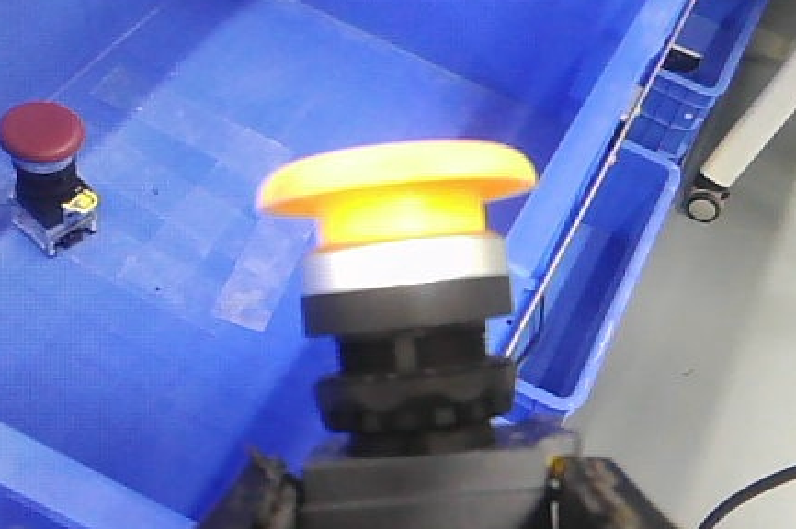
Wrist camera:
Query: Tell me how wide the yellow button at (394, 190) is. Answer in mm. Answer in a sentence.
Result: The yellow button at (394, 190) is approximately 12 millimeters in width.
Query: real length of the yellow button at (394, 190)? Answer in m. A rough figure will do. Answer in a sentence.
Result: The overall length of the yellow button at (394, 190) works out to 0.04 meters.
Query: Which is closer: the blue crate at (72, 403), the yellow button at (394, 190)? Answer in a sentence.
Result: Of the blue crate at (72, 403) and the yellow button at (394, 190), the lower depth value goes to the yellow button.
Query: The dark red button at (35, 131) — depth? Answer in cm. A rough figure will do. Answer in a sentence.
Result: The dark red button at (35, 131) appears at a camera distance of 43 centimeters.
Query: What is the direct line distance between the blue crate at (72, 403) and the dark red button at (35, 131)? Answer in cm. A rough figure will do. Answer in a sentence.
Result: The segment joining the blue crate at (72, 403) and the dark red button at (35, 131) has a length of 13 centimeters.
